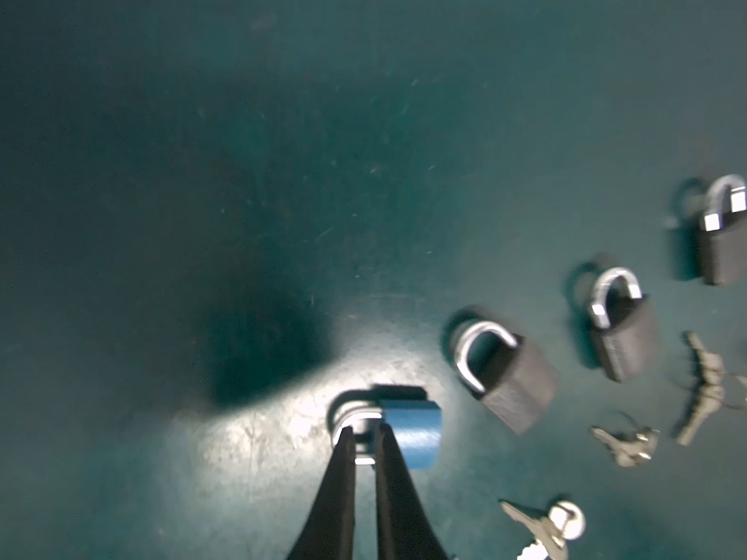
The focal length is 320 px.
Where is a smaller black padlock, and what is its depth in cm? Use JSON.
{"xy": [726, 240], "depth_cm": 16.1}
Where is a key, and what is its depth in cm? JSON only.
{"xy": [710, 398], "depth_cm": 18.8}
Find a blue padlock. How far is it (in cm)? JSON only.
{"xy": [412, 417], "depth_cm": 12.3}
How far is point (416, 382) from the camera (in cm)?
13.4
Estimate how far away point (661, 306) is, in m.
0.171
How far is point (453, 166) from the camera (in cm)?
12.6
